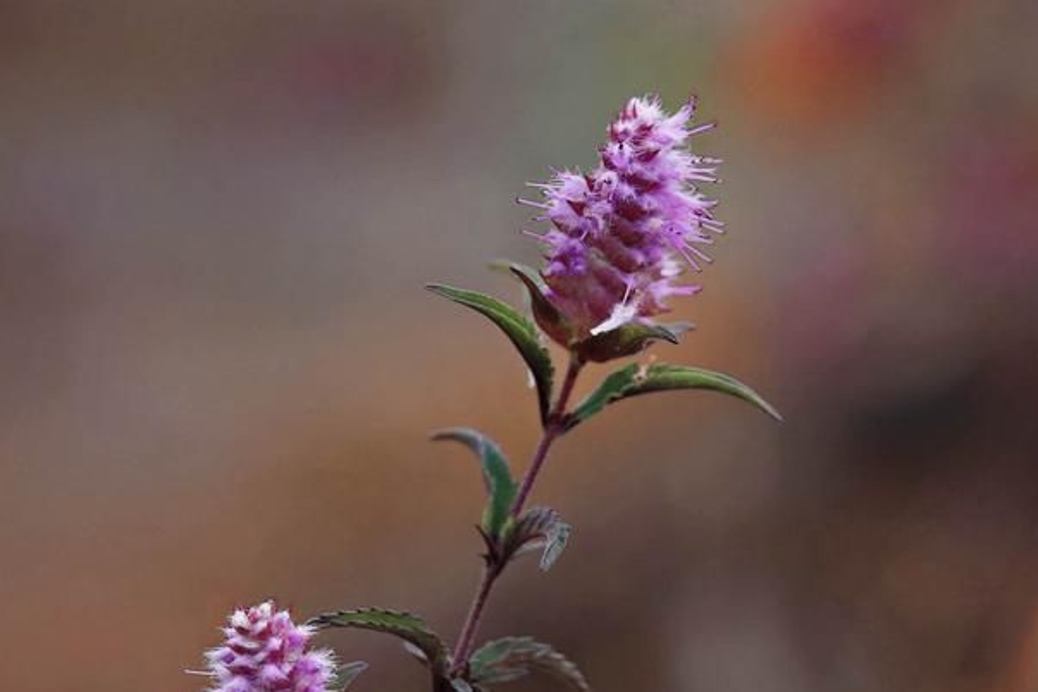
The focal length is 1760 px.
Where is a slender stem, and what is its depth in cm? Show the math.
Location: (515, 508)
Endpoints: (453, 670), (577, 357)
Size in the image = sqrt((577 - 453)^2 + (670 - 357)^2) = 337 px
True size ≈ 4.1 cm
Distance from the camera = focal length * true size / size in the image = 1760 * 4.1 / 337 = 21.4 cm
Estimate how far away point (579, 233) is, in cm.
21.0
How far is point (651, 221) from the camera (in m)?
0.208
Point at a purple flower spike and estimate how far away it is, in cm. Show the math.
Location: (629, 222)
Endpoints: (575, 339), (692, 98)
Size in the image = sqrt((692 - 575)^2 + (339 - 98)^2) = 268 px
True size ≈ 3.2 cm
Distance from the camera = focal length * true size / size in the image = 1760 * 3.2 / 268 = 21.0 cm
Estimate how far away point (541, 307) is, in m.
0.213
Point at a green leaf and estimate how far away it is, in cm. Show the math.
Location: (663, 383)
Endpoints: (580, 401), (775, 408)
Size in the image = sqrt((775 - 580)^2 + (408 - 401)^2) = 195 px
True size ≈ 2.4 cm
Distance from the camera = focal length * true size / size in the image = 1760 * 2.4 / 195 = 21.7 cm
